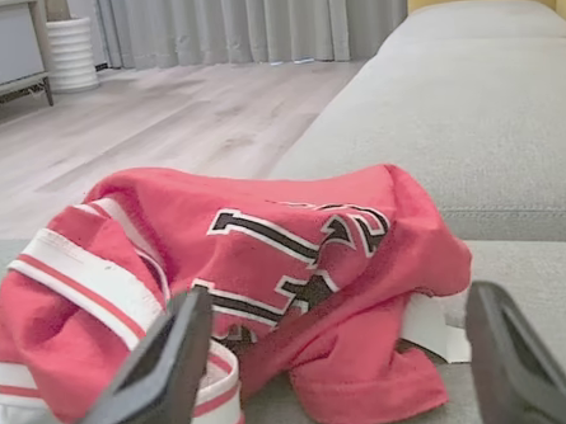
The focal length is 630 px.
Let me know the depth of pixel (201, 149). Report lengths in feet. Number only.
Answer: 7.1
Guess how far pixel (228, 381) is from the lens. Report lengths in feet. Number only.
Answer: 0.7
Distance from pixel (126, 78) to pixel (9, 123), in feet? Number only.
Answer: 3.2
